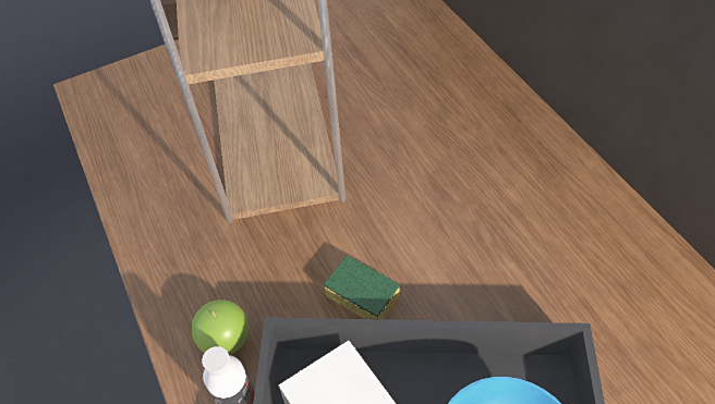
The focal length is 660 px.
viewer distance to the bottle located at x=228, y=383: 0.75 m
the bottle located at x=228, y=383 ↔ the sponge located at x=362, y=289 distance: 0.23 m
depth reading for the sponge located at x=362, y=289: 0.90 m
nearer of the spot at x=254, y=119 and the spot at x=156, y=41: The spot at x=254, y=119
